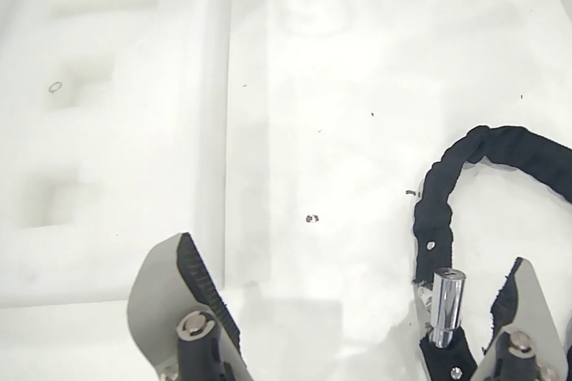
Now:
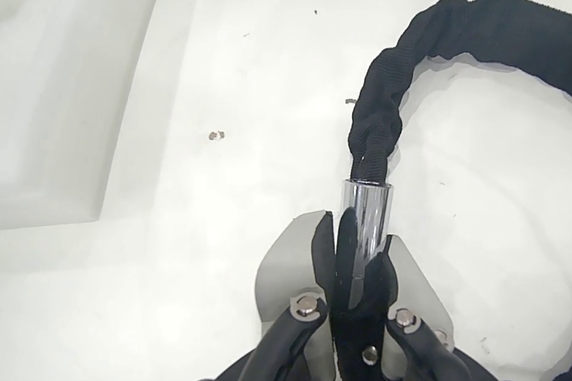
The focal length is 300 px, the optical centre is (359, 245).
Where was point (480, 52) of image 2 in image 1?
[494, 158]
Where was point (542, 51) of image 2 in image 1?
[536, 162]
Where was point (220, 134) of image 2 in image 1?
[314, 217]
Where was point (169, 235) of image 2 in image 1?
[289, 298]
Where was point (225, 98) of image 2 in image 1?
[313, 186]
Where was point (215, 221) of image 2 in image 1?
[324, 286]
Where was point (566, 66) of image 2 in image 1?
[551, 173]
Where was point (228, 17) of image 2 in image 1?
[301, 112]
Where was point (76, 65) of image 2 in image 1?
[199, 165]
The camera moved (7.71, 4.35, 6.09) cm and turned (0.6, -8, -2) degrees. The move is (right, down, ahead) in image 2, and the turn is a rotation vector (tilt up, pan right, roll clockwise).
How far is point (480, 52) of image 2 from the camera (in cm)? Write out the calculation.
In image 1: (494, 158)
Lens distortion: too large to triangulate
Depth by eye ≈ 16.0 cm
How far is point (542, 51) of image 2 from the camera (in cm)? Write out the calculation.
In image 1: (536, 162)
Lens distortion: too large to triangulate
Depth by eye ≈ 14.8 cm
